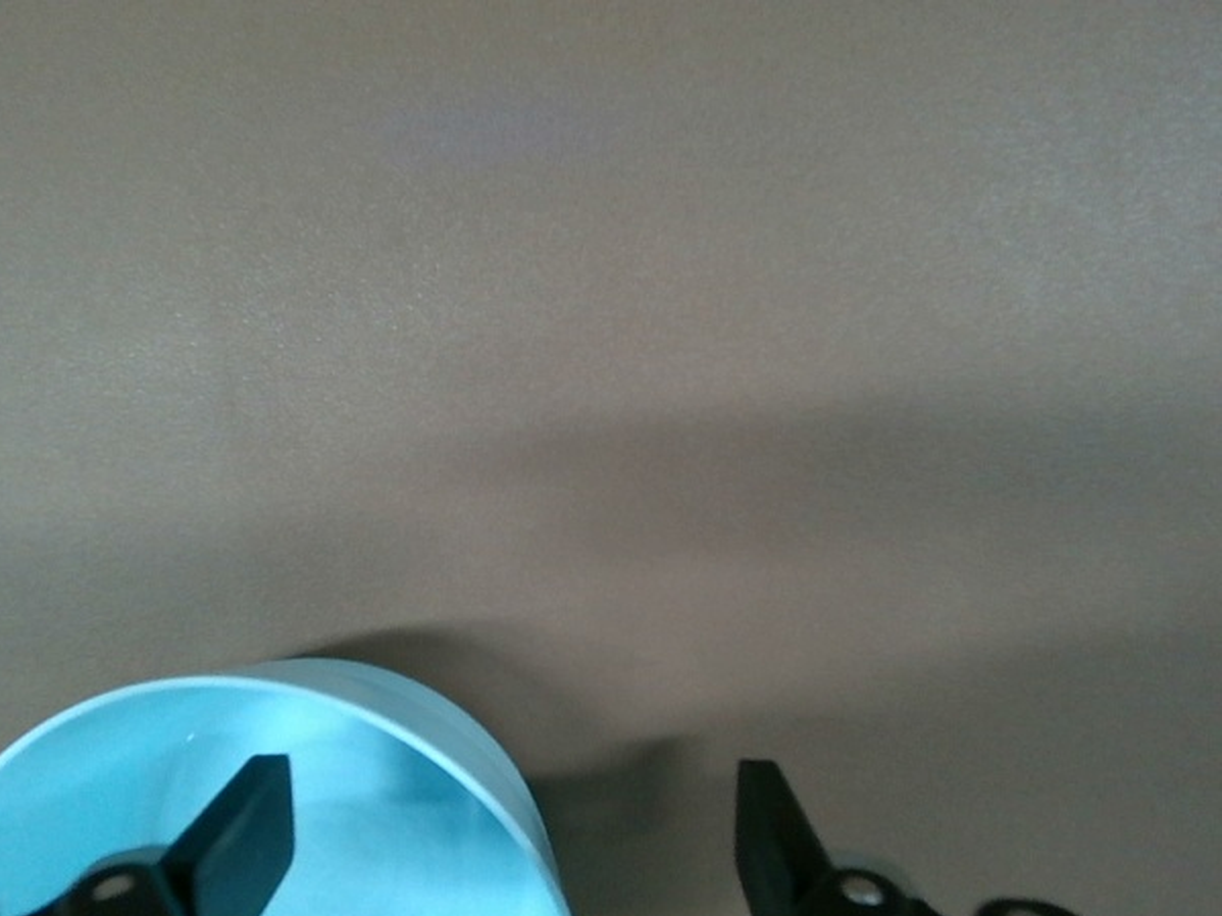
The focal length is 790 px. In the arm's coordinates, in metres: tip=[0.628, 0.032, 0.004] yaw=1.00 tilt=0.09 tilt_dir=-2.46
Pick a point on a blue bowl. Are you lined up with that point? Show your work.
Blue bowl: pixel (376, 898)
Going straight down, the gripper lands at: (522, 780)
Gap right in the picture ≈ -0.035 m
Gap up in the picture ≈ -0.032 m
Picture right, in the arm's axes = (cos(yaw), sin(yaw)) = (cos(1.00), sin(1.00)) = (0.540, 0.841)
Picture up, in the arm's axes = (-sin(yaw), cos(yaw)) = (-0.841, 0.540)
Move = gap right · picture right + gap up · picture up = -0.035 · (0.540, 0.841) + (-0.032) · (-0.841, 0.540) = (0.008, -0.047) m
Goal = tip + move = (0.628, 0.032) + (0.008, -0.047) = (0.636, -0.015) m
Distance to move = √(0.008² + (-0.047)²) = 0.048 m
Lined up (within 0.02 m)? 0.048 ≥ 0.02, so no
